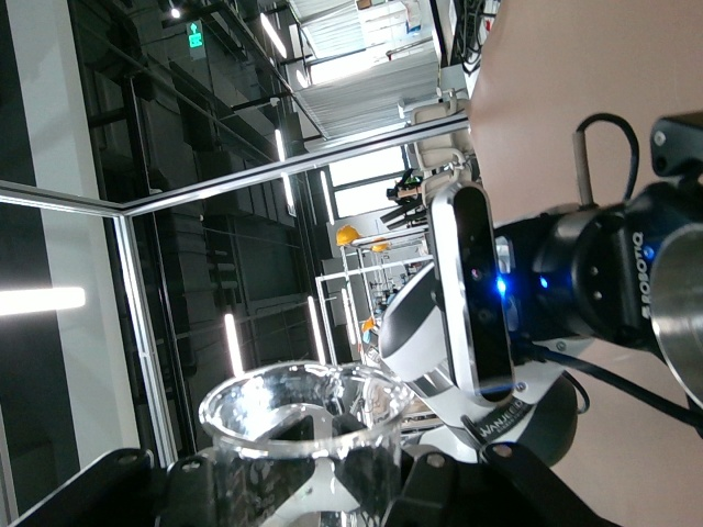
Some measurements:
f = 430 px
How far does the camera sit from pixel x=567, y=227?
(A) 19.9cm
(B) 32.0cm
A
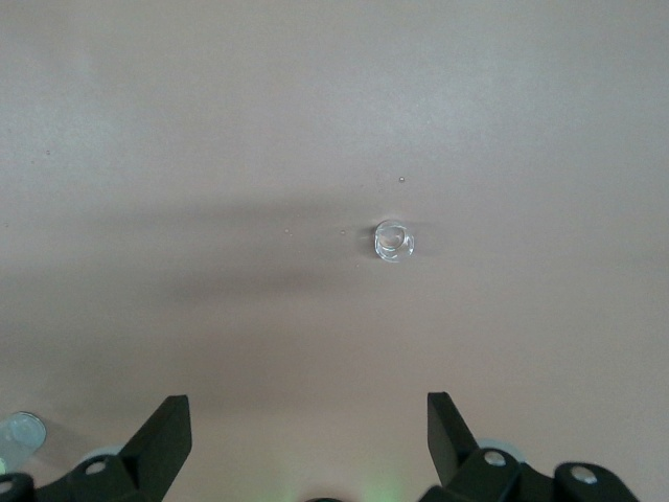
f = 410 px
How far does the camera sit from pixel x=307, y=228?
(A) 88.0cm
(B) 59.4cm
B
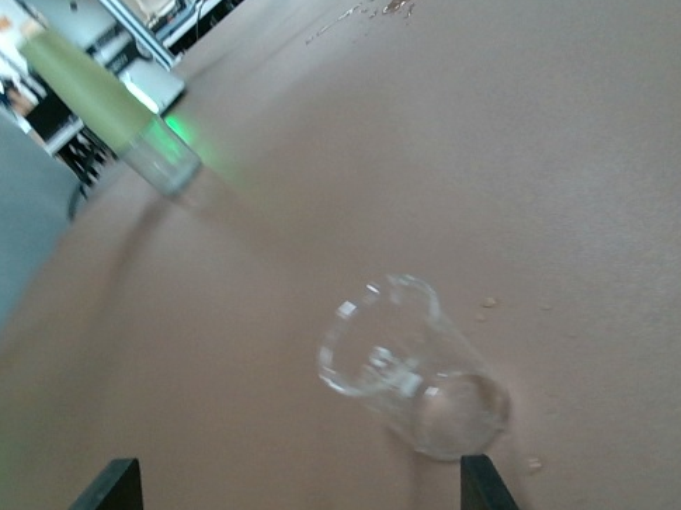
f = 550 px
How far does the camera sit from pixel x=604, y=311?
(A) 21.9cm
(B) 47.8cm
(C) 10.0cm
A
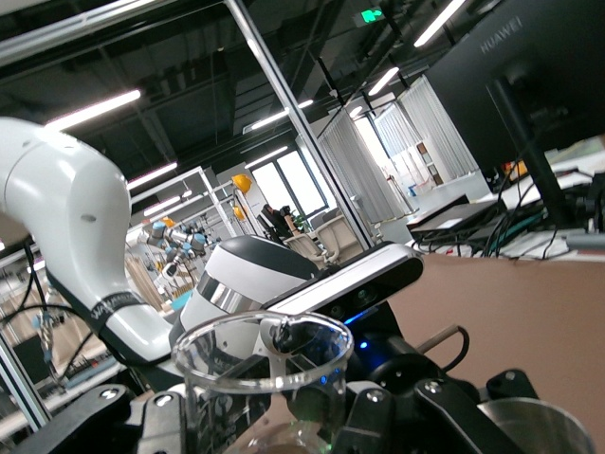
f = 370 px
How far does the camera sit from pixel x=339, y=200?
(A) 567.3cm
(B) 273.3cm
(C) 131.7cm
C
